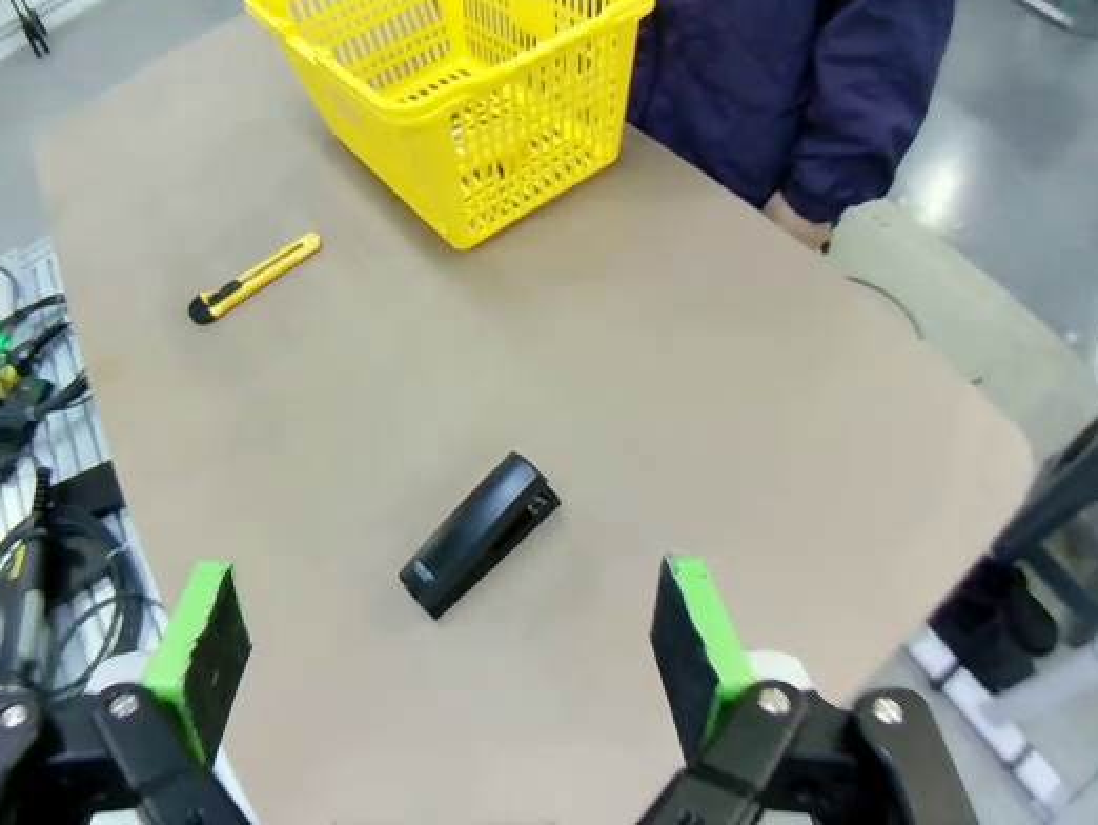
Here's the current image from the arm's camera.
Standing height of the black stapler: 0.053 m
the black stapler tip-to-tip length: 0.112 m
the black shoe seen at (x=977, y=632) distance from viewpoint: 1.033 m
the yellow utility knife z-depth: 0.701 m
